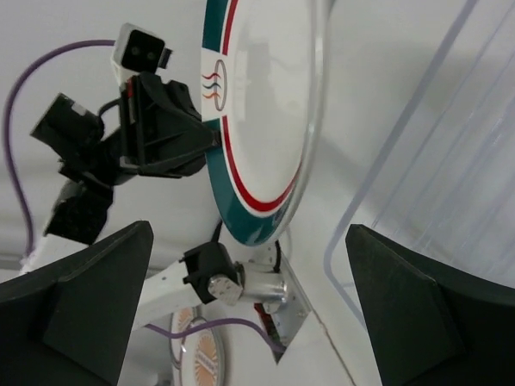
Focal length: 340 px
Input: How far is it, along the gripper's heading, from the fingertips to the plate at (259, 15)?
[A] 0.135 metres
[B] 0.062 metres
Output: A
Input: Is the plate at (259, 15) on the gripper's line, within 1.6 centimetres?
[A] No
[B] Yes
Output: A
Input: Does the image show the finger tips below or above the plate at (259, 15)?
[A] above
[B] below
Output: B
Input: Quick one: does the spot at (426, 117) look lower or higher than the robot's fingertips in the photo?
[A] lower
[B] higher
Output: B
